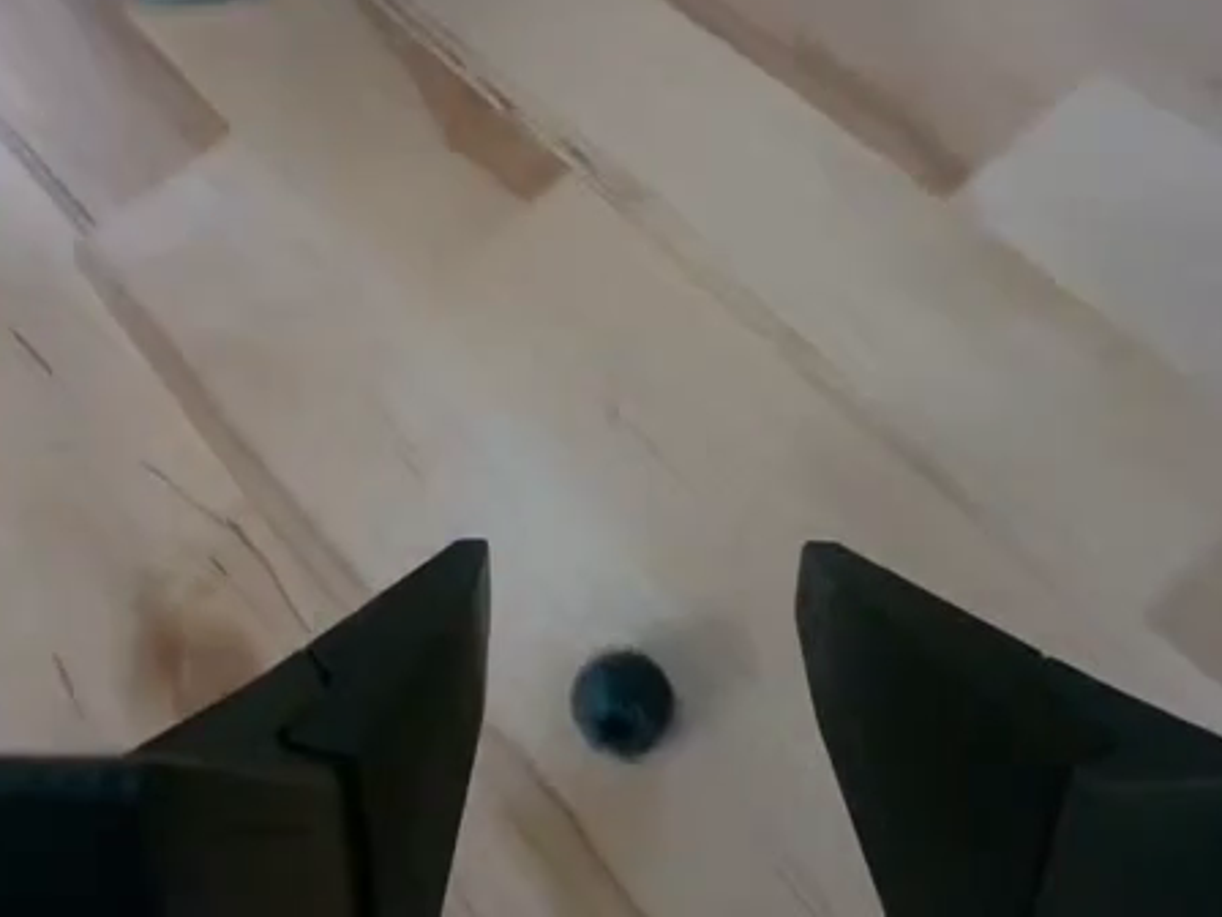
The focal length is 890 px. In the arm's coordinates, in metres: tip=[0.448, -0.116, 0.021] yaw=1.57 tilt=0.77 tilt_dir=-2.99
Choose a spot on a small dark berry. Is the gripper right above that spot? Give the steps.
Small dark berry: at (620, 705)
Going straight down, the gripper lands at: (675, 623)
Offset right in the picture ≈ -0.008 m
Offset up in the picture ≈ -0.012 m
Picture right, in the arm's axes = (cos(yaw), sin(yaw)) = (cos(1.57), sin(1.57)) = (0.001, 1.000)
Picture up, in the arm's axes = (-sin(yaw), cos(yaw)) = (-1.000, 0.001)
Move = offset right × picture right + offset up × picture up = -0.008 × (0.001, 1.000) + (-0.012) × (-1.000, 0.001) = (0.012, -0.008) m
New position = tip + move = (0.448, -0.116) + (0.012, -0.008) = (0.460, -0.124) m
Distance to move = √(0.012² + (-0.008)²) = 0.014 m
Lined up (within 0.02 m)? 0.014 < 0.02, so yes
